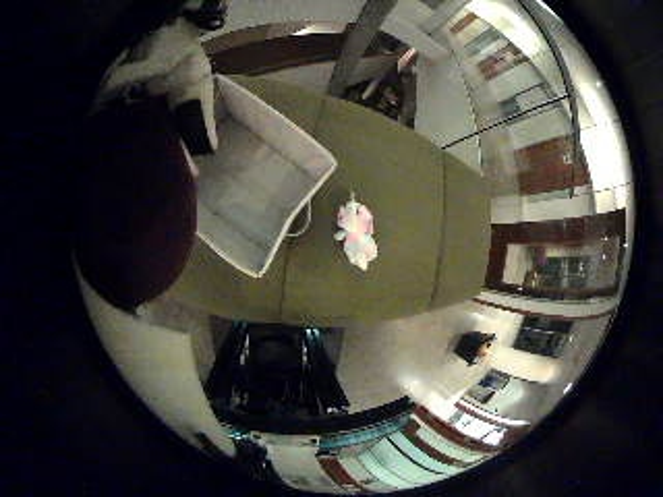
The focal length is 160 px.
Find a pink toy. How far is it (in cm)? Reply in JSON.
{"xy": [355, 218], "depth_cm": 34.0}
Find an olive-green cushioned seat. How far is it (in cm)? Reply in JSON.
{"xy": [427, 201], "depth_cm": 56.1}
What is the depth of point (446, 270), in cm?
58.3
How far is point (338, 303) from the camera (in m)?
0.41
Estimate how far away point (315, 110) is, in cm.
42.6
